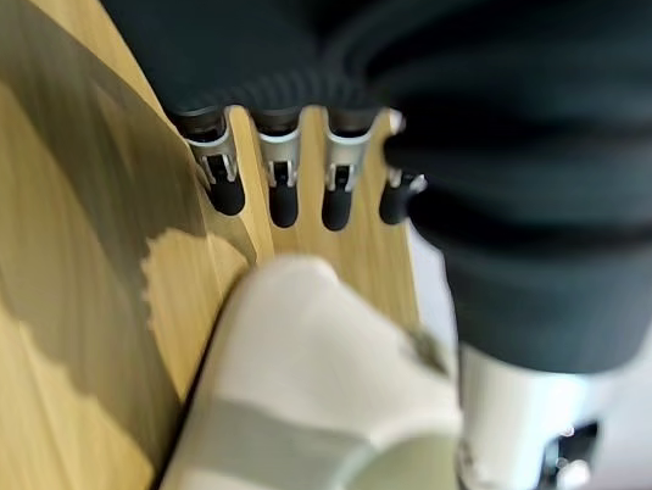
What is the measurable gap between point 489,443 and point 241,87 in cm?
8.8

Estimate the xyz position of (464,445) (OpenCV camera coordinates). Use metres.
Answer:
(0.032, 0.046, 0.081)

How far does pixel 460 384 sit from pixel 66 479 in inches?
3.92

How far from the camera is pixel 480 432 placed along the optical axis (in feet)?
0.249

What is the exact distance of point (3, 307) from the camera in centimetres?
8.6

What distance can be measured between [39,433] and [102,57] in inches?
4.26

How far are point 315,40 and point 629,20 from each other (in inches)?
1.53

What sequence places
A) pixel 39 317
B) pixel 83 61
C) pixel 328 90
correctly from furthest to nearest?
pixel 83 61 → pixel 39 317 → pixel 328 90

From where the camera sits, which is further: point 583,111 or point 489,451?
point 489,451

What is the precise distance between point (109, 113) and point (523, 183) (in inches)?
4.87

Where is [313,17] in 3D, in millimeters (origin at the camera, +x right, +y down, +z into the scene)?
(-2, -31, 56)

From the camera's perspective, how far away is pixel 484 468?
79mm

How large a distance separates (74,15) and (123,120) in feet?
0.095

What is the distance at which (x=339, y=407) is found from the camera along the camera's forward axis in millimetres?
146

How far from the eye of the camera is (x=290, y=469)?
132 millimetres

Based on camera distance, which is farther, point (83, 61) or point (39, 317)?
point (83, 61)

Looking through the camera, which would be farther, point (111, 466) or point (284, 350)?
point (284, 350)

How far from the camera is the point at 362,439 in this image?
14.1cm

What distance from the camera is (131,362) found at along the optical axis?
118 mm

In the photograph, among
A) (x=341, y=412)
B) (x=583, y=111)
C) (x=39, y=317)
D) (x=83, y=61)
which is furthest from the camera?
(x=341, y=412)

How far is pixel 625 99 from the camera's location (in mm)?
40

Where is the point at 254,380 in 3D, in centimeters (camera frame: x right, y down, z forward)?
(-2.8, 5.3, 14.3)

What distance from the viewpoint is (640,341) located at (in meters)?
0.063
